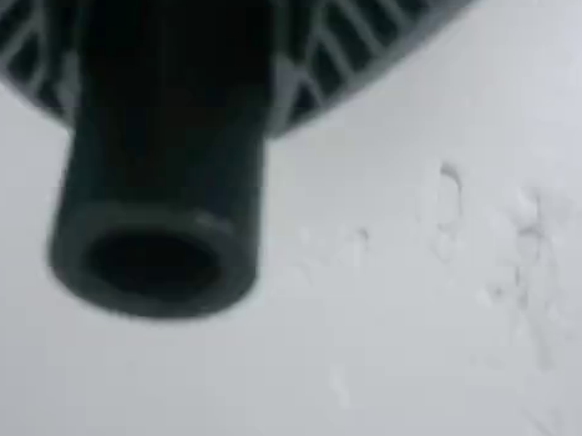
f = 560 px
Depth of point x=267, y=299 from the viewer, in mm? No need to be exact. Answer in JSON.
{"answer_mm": 233}

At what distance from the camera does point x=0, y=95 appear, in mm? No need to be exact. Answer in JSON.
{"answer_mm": 222}

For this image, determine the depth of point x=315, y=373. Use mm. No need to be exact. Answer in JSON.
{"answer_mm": 238}

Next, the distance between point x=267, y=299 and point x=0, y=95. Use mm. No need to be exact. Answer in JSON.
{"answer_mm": 131}

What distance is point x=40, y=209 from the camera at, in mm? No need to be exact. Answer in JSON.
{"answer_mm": 227}

